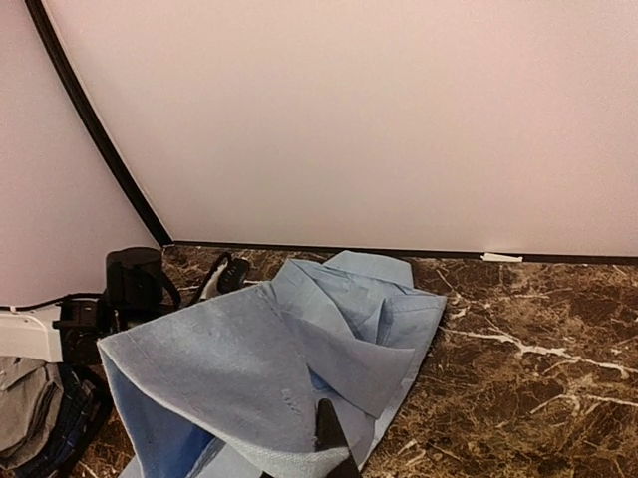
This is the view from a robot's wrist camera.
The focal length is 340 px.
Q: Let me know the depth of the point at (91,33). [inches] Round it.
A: 20 inches.
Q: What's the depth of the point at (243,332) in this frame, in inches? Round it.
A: 4 inches.
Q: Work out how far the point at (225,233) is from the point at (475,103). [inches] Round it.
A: 23 inches.
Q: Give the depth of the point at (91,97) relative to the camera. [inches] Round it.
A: 26 inches.
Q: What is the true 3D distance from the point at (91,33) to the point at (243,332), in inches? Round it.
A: 30 inches.
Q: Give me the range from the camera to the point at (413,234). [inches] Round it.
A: 21 inches.
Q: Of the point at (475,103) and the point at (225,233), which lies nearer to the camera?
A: The point at (475,103).
